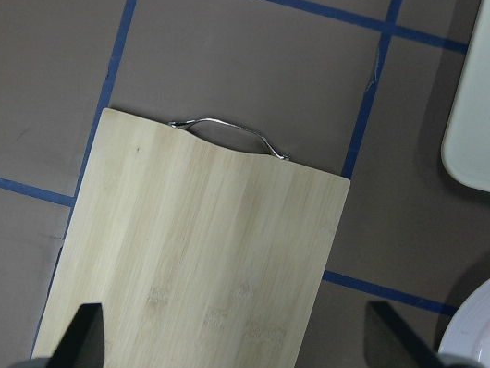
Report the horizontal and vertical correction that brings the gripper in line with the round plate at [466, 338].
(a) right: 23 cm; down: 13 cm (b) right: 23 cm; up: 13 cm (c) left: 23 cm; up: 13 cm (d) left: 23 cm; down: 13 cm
a
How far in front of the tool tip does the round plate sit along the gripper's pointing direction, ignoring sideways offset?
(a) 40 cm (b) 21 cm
b
